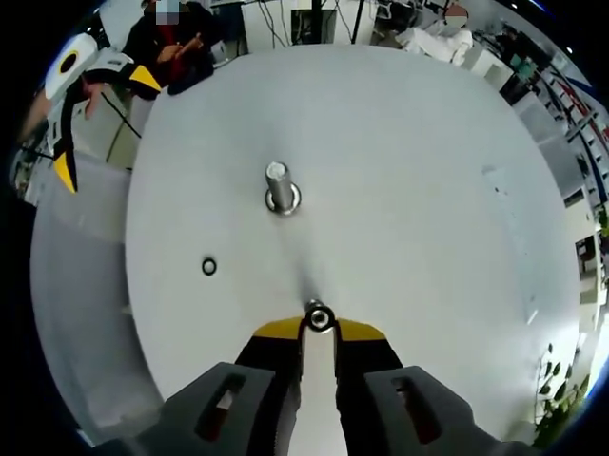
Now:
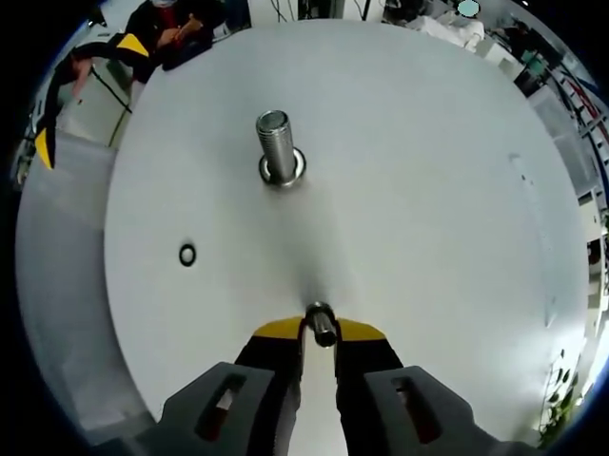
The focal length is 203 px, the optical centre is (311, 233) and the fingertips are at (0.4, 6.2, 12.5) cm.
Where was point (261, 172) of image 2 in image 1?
[266, 202]
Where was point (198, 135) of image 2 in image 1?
[209, 164]
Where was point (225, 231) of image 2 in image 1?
[239, 248]
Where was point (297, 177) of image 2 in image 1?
[295, 206]
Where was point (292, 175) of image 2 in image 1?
[291, 205]
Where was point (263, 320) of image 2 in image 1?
[264, 320]
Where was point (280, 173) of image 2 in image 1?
[281, 204]
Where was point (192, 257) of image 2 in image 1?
[213, 268]
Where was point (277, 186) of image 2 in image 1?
[279, 214]
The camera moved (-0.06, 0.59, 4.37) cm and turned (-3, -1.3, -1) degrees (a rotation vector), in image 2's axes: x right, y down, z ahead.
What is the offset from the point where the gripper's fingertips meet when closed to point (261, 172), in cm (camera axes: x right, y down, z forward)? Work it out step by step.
Match in image 1: (266, 202)
Lens distortion: too large to triangulate
Depth by eye ≈ 14.5 cm
Right of the camera ≈ -3.8 cm
Down from the camera ≈ -4.6 cm
From the fingertips = (right, down, depth) - fingertips = (-3.8, -4.6, 14.5) - (0.4, 6.2, 12.5) = (-4.2, -10.8, 2.0) cm
Between the fingers? no
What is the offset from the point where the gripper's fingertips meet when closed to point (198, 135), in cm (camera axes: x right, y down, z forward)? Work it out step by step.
Match in image 1: (209, 164)
Lens distortion: too large to triangulate
Depth by eye ≈ 16.9 cm
Right of the camera ≈ -11.8 cm
Down from the camera ≈ -10.2 cm
From the fingertips = (right, down, depth) - fingertips = (-11.8, -10.2, 16.9) - (0.4, 6.2, 12.5) = (-12.2, -16.4, 4.4) cm
Between the fingers? no
